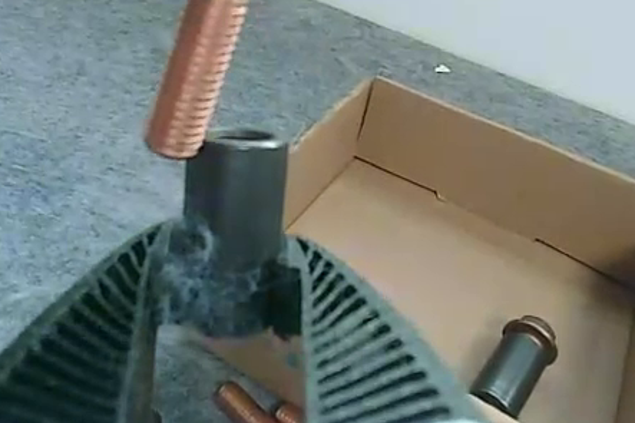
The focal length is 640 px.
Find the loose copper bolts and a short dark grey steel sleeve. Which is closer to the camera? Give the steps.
Loose copper bolts: at (251, 415), depth ≈ 22.0 cm
Short dark grey steel sleeve: at (235, 198), depth ≈ 10.6 cm
Compare the depths: 10.6 < 22.0
Closer to the camera: short dark grey steel sleeve
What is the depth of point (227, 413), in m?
0.225
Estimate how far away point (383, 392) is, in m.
0.083
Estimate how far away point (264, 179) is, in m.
0.106
